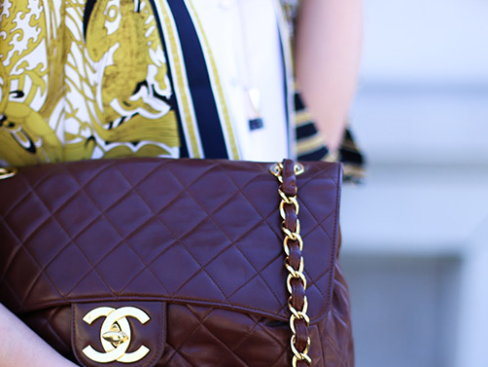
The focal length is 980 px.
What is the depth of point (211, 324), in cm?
72.6
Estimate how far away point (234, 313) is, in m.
0.73
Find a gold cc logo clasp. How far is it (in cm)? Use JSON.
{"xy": [116, 335], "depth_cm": 71.9}
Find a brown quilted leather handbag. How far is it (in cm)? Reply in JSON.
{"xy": [170, 293], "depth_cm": 72.7}
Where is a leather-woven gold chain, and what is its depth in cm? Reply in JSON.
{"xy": [298, 356], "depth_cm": 72.2}
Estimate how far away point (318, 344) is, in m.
0.73
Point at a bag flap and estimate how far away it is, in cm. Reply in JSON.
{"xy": [155, 235], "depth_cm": 74.4}
